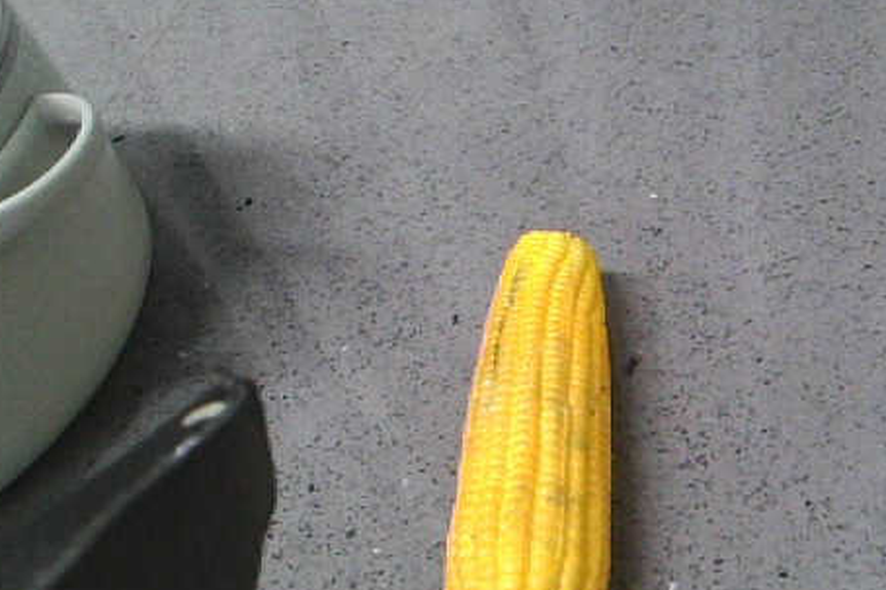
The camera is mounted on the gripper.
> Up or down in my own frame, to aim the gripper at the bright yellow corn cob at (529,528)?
down
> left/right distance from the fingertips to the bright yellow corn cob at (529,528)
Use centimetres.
left 1.6 centimetres
